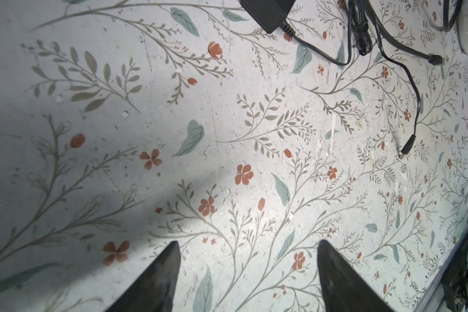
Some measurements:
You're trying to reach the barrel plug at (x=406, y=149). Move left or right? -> Right
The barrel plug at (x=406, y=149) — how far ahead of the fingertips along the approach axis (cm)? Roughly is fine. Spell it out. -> Seventeen centimetres
